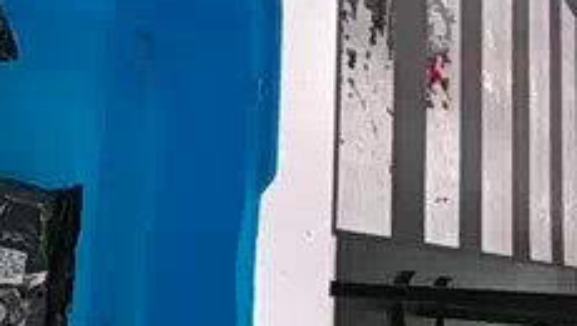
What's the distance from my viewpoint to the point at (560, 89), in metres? Roughly 4.808 metres from the viewpoint.
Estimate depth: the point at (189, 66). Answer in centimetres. The point at (189, 66) sits about 30.9 centimetres away.
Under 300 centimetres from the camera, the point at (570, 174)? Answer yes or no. no
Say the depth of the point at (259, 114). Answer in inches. That's 11.5 inches.
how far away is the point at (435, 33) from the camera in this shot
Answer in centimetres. Roughly 276.5 centimetres.
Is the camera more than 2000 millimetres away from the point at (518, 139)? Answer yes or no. yes
